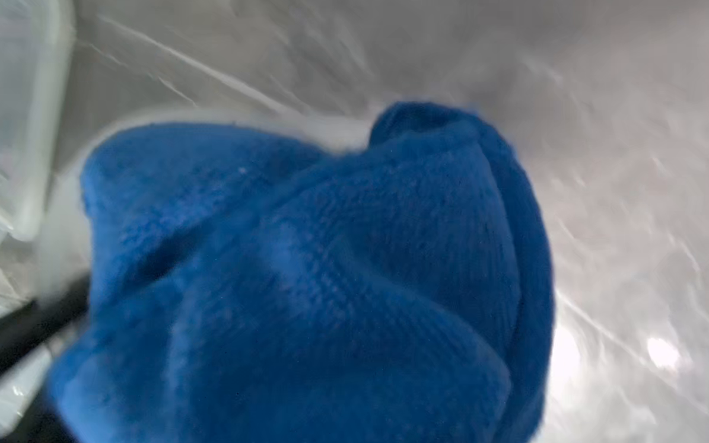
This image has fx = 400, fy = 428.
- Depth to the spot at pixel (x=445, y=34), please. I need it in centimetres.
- ~15.7 cm
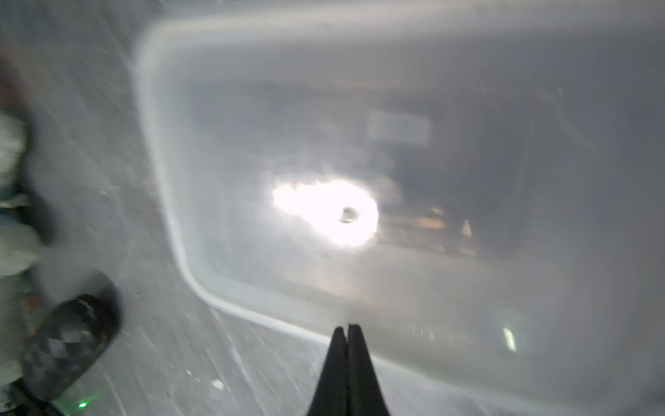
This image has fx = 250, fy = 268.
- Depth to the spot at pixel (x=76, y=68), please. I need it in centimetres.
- ~24.8 cm
